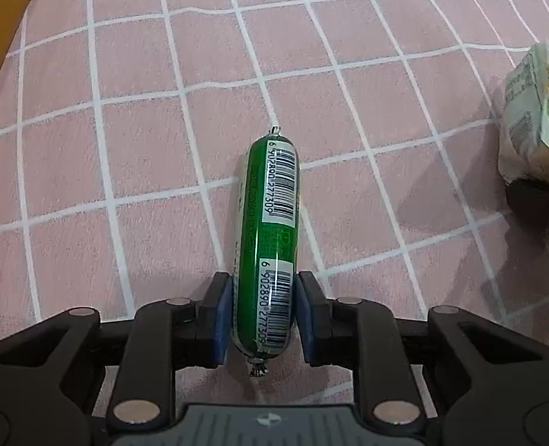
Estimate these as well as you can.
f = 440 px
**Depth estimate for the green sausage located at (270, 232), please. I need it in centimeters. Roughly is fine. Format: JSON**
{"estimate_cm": 15}

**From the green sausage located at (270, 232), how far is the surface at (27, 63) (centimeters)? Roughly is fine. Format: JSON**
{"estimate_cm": 15}

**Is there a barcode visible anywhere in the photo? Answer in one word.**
Yes

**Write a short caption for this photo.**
Gripper reaching for a green-wrapped sausage

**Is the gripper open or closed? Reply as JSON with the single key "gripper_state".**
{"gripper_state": "open"}

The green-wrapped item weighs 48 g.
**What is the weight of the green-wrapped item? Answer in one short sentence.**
The green-wrapped item weighs 48 g.

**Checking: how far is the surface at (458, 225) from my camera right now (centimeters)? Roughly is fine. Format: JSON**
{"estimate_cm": 19}

